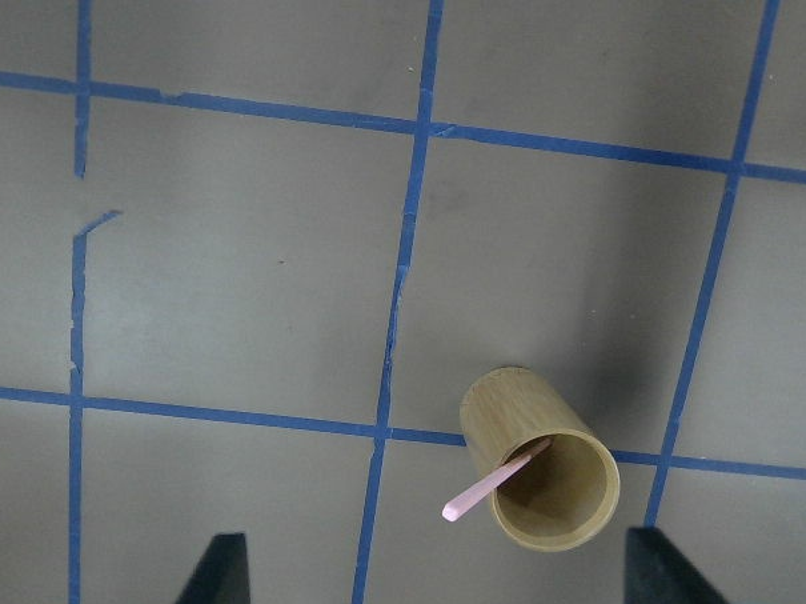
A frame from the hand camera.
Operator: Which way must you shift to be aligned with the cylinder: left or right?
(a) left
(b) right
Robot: b
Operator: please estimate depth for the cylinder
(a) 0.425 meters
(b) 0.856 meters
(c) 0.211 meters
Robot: a
